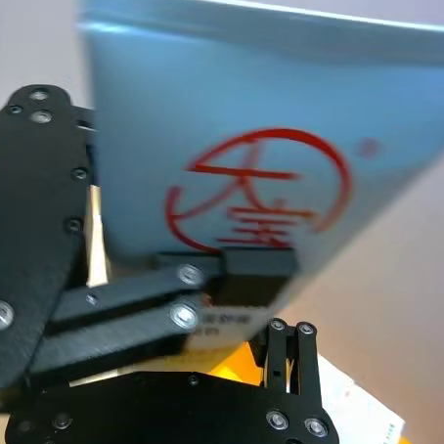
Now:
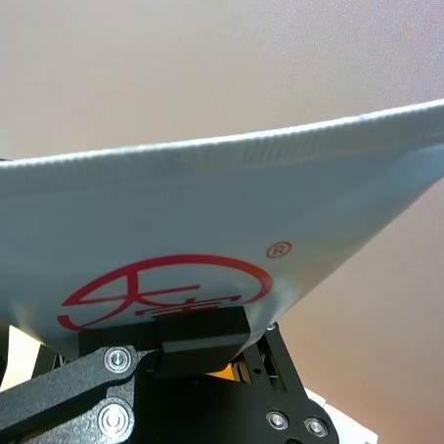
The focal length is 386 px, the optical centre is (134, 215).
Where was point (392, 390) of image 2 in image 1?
[427, 384]
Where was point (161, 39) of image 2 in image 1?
hidden
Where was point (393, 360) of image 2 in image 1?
[433, 353]
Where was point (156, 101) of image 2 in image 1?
hidden
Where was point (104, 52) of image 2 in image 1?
hidden
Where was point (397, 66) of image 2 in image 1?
out of view
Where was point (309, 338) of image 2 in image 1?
[345, 323]
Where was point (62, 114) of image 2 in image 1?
hidden
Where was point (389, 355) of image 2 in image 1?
[429, 347]
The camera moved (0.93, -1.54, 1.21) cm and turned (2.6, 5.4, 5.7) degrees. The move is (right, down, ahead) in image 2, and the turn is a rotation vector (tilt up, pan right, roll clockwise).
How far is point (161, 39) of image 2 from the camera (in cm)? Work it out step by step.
In image 1: hidden, so can't triangulate
Depth ≈ 30.4 cm
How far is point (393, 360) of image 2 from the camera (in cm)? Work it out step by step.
In image 1: (433, 353)
Lens distortion: small
Corrected for the turn = (433, 353) rotated by (-2.6, -5.4, -5.7) degrees = (395, 336)
Disparity in y = 336 - 360 = -24 px
Pixels from centre = 336 - 215 = 121 px
Depth = (focal length · move down - pixels from centre · move ahead) / disparity = (386 · (-1.54) - 121 · 1.21) / (-24) = (-594.44 - 146.41) / (-24) = -740.85 / (-24) = 30.9 cm
